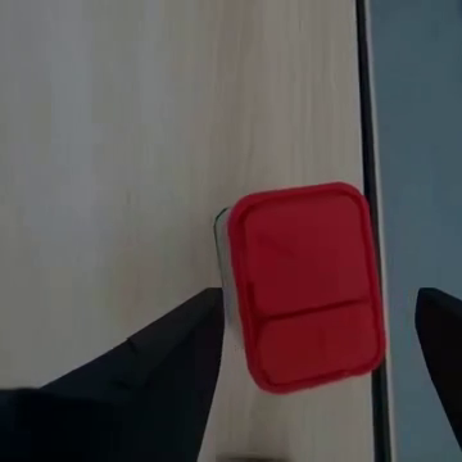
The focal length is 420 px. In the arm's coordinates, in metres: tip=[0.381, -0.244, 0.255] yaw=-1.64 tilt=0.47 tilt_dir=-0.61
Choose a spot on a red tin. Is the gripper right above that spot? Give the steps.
Red tin: at (307, 285)
Spot straight below the gripper: (293, 295)
Gap right in the image ≈ 0.004 m
Gap up in the image ≈ 0.003 m
Image right, in the arm's axes = (cos(yaw), sin(yaw)) = (cos(-1.64), sin(-1.64)) = (-0.069, -0.998)
Image up, in the arm's axes = (-sin(yaw), cos(yaw)) = (0.998, -0.069)
Move = gap right × image right + gap up × image up = 0.004 × (-0.069, -0.998) + 0.003 × (0.998, -0.069) = (0.003, -0.004) m
New position = tip + move = (0.381, -0.244) + (0.003, -0.004) = (0.384, -0.248) m
Length of the move = √(0.003² + (-0.004)²) = 0.005 m
Lined up (within 0.02 m)? 0.005 < 0.02, so yes
